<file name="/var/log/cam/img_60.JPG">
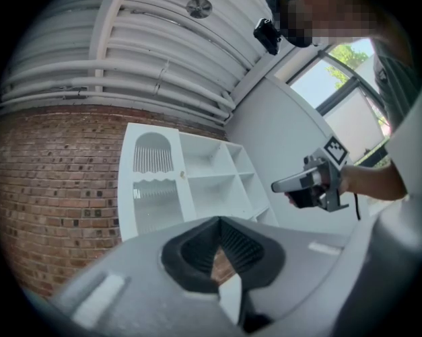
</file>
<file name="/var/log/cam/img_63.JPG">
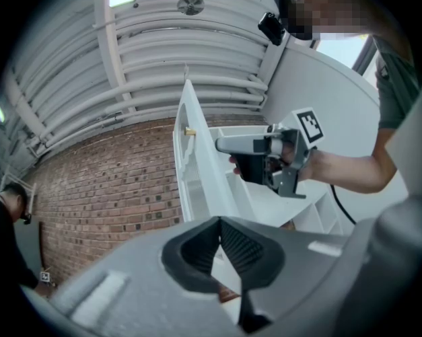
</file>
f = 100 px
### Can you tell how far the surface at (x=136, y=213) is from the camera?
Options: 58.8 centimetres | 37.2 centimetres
58.8 centimetres

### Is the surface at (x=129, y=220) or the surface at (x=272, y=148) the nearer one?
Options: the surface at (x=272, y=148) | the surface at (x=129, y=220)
the surface at (x=272, y=148)

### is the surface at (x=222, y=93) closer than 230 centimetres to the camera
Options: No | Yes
Yes

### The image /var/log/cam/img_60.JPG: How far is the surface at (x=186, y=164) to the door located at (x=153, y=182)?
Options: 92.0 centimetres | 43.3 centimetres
43.3 centimetres

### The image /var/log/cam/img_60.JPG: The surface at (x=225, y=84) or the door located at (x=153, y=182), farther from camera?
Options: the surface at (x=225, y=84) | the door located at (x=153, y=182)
the surface at (x=225, y=84)

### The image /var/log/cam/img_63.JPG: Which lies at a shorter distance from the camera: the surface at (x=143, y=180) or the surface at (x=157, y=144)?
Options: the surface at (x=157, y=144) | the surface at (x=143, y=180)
the surface at (x=143, y=180)

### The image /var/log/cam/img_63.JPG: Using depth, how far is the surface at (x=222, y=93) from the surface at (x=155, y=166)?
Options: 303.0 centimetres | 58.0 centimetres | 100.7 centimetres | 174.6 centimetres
100.7 centimetres

